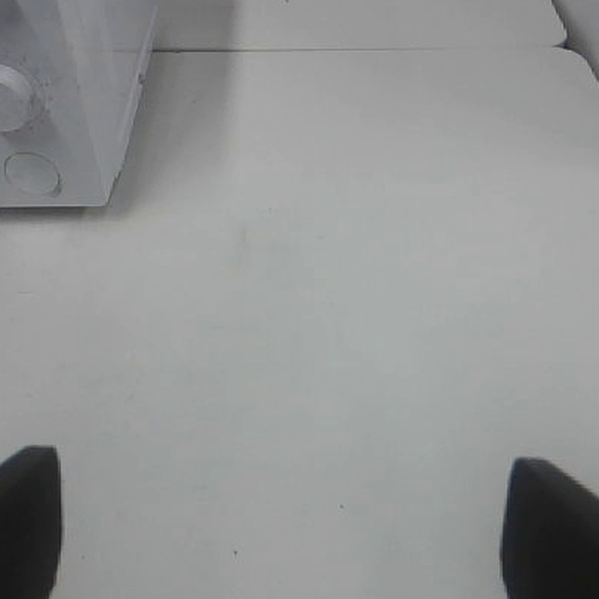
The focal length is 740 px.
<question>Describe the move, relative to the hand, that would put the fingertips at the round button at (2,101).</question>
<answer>In the tool frame, the round button at (2,101) is offset from the fingertips by 165 millimetres left, 30 millimetres up and 364 millimetres forward.</answer>
